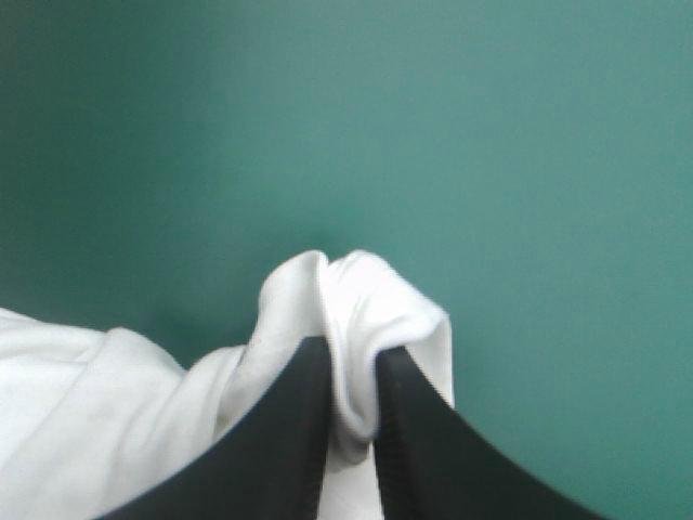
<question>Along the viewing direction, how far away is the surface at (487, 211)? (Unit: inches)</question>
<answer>7.2</answer>
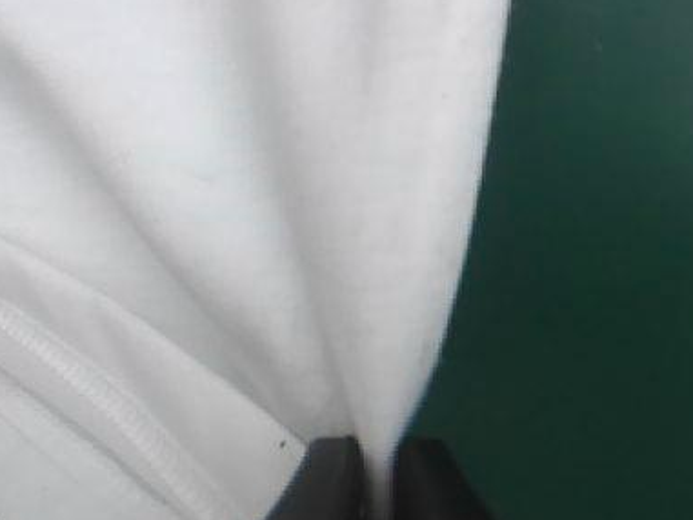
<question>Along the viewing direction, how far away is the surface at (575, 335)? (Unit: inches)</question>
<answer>7.1</answer>
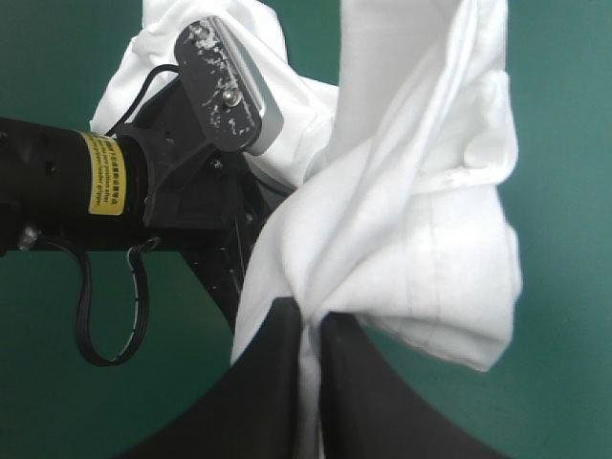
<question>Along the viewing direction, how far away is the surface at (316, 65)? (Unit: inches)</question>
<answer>14.5</answer>
